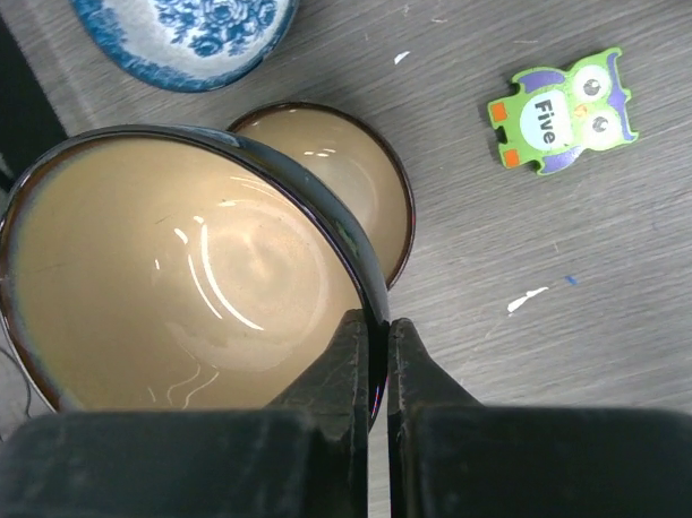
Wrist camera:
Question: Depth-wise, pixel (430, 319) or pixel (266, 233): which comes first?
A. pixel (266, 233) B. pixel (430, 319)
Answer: A

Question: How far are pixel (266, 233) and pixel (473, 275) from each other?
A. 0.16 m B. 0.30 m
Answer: A

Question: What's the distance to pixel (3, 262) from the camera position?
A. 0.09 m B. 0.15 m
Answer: B

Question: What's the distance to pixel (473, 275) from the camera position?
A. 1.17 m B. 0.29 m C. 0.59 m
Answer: B

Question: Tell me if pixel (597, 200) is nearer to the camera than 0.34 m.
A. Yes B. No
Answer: A

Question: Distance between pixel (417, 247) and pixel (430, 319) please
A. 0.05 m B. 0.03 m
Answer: A

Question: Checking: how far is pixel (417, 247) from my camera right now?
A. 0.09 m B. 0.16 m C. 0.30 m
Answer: C

